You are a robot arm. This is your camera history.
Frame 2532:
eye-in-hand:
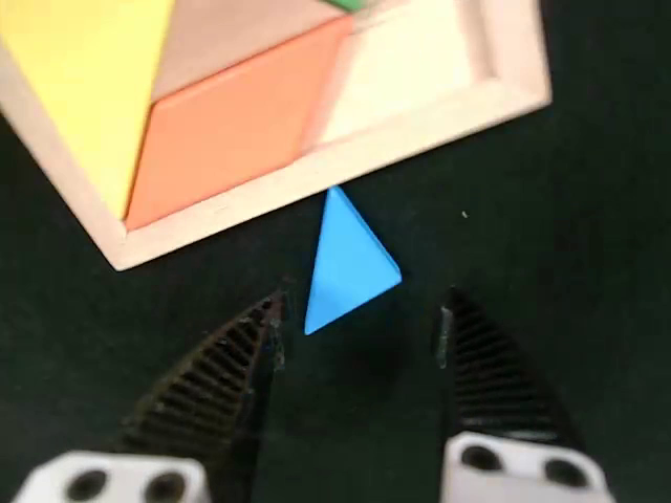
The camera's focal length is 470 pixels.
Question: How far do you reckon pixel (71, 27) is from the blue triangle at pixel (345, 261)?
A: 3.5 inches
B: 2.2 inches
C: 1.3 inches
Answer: A

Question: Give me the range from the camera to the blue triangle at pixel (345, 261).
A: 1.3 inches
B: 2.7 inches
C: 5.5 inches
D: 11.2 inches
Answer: C

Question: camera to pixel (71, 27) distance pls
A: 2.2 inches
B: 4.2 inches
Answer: B

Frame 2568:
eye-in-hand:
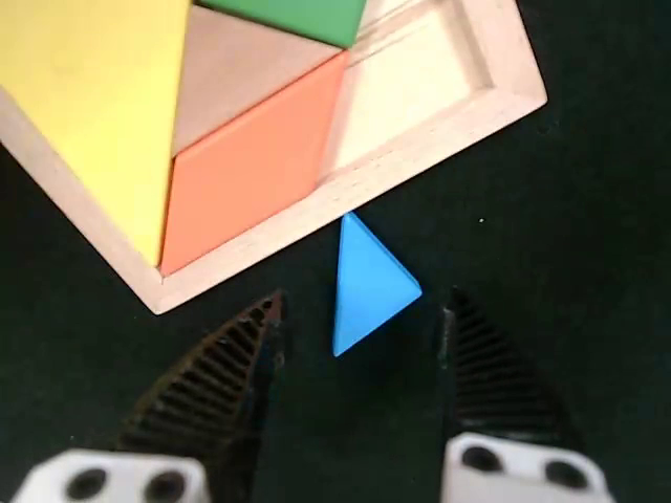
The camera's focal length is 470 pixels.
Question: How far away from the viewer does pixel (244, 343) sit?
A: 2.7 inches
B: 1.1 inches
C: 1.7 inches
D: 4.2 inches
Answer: D

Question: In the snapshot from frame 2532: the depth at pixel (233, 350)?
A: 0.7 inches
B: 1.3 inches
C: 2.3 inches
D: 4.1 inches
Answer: D

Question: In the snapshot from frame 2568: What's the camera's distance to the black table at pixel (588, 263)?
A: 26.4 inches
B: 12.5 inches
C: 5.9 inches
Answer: C

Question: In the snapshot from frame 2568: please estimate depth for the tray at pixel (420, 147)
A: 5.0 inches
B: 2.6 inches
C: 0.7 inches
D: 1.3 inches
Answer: A

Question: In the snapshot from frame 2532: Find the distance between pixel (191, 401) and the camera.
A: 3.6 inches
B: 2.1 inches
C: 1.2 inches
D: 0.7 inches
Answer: A

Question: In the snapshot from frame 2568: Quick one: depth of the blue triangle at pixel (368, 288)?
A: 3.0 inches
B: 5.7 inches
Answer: B

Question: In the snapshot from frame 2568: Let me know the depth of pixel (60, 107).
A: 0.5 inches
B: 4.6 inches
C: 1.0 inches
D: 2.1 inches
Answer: B

